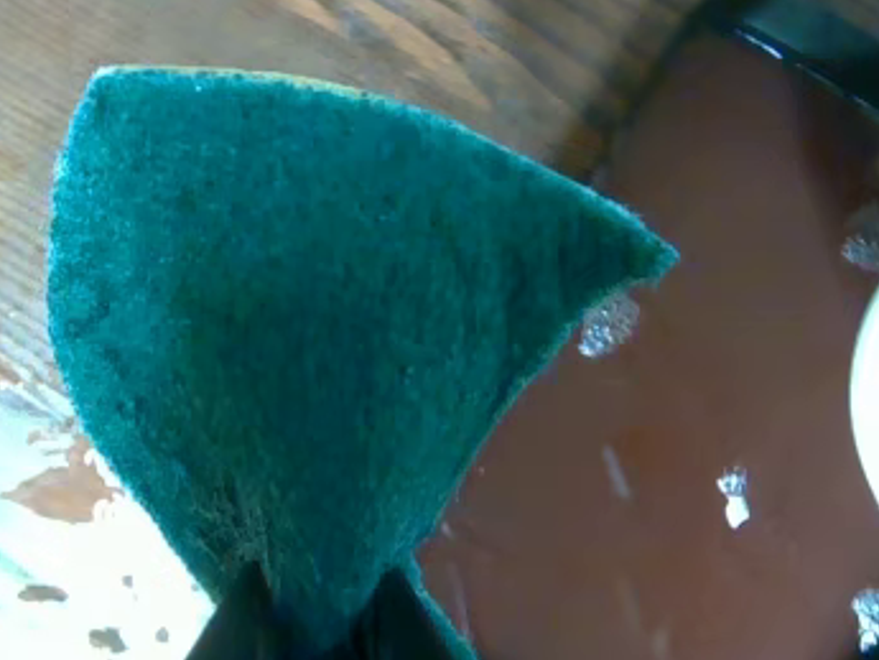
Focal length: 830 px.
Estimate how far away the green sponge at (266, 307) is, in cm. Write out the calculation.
Physical size ~ 5.5 cm
Edge pixels: (122, 477), (429, 116)
Size in the image = sqrt((429 - 122)**2 + (477 - 116)**2) = 474 px
Distance = focal length * physical size / size in the image = 830 * 5.5 / 474 = 9.6 cm
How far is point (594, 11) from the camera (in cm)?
29.3
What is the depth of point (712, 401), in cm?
29.7
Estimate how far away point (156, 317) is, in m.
0.094
